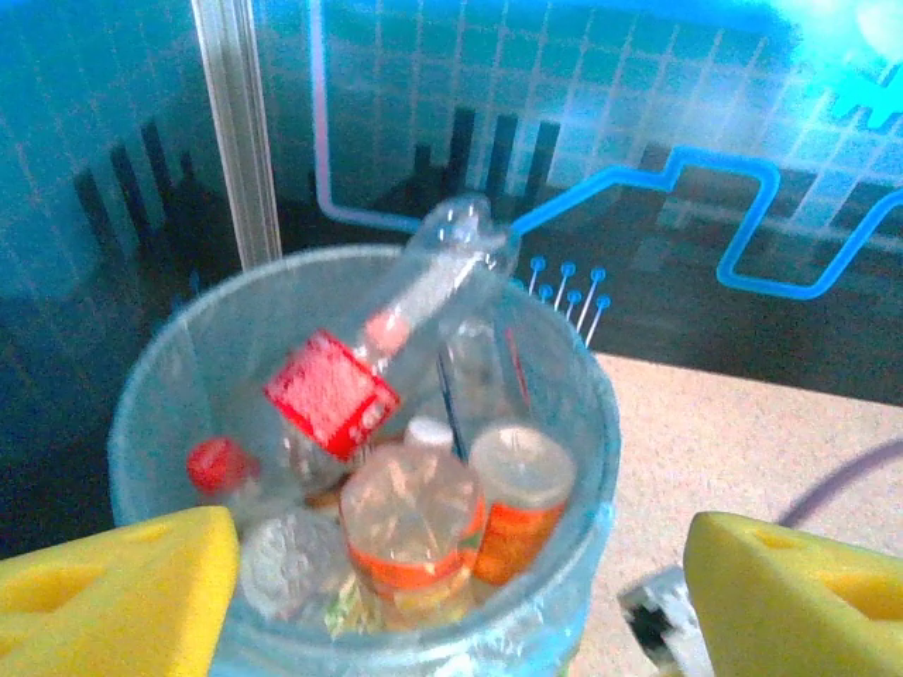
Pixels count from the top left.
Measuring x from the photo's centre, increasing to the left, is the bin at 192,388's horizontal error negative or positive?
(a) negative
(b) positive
b
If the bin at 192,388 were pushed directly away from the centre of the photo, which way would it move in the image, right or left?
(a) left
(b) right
a
